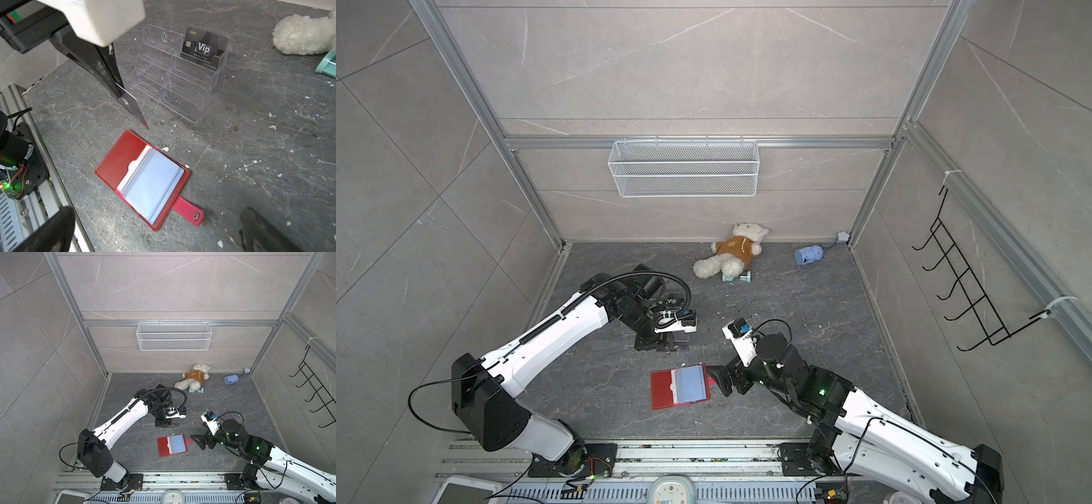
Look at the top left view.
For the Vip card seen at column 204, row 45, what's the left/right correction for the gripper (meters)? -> right: 0.089
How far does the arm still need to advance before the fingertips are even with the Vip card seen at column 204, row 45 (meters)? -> 0.274
